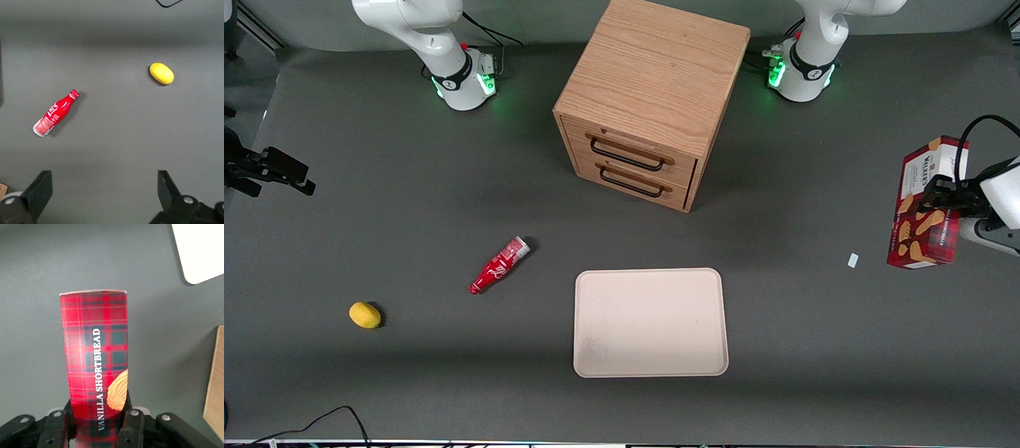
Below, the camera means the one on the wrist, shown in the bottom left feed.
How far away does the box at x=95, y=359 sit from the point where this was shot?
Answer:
Approximately 4.5 inches.
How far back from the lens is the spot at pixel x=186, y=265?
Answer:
Approximately 20.4 inches.
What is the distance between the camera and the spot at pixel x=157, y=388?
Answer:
Approximately 24.8 inches.
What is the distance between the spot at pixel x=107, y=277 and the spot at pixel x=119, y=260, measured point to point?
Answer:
Approximately 2.3 inches.
